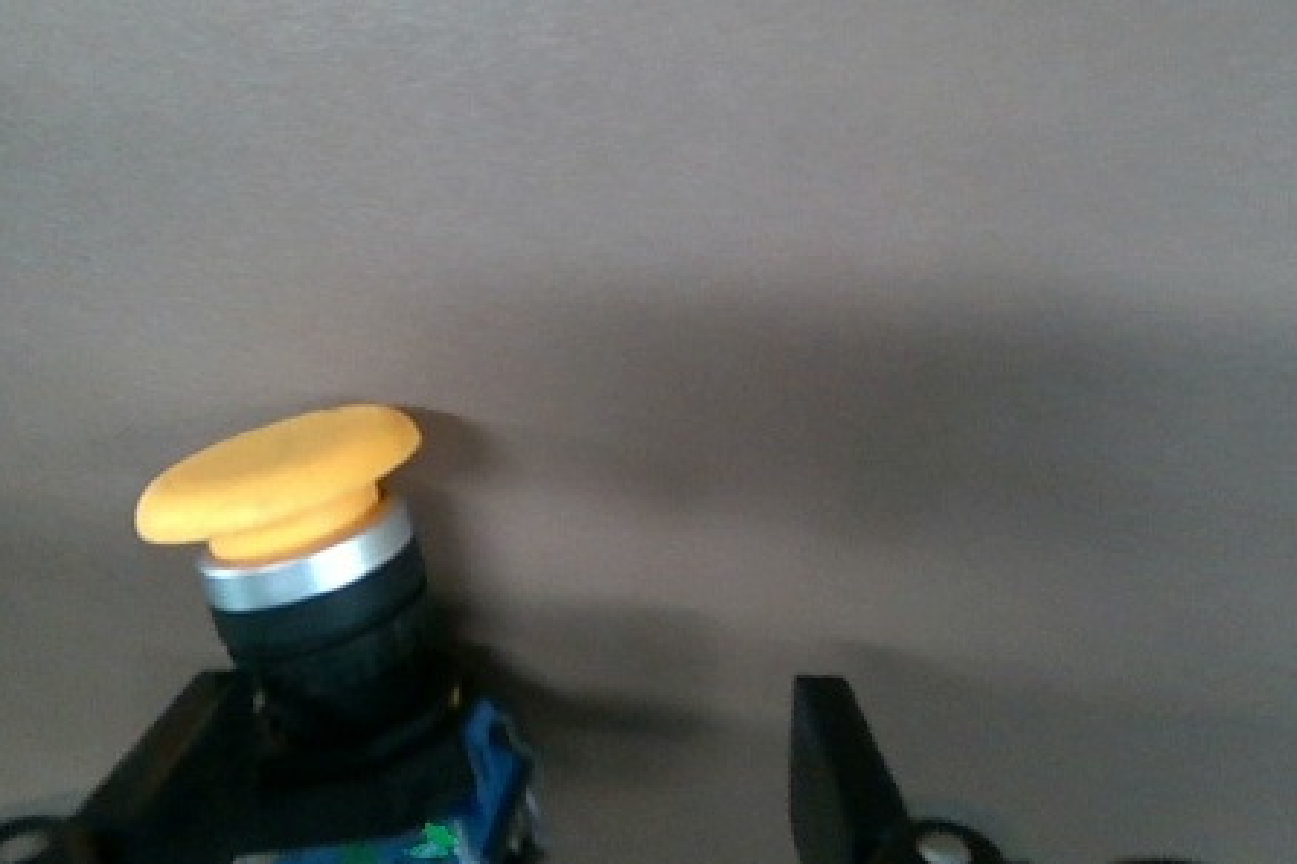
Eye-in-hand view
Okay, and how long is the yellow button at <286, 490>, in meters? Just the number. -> 0.039
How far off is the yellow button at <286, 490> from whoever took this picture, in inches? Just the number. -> 5.9
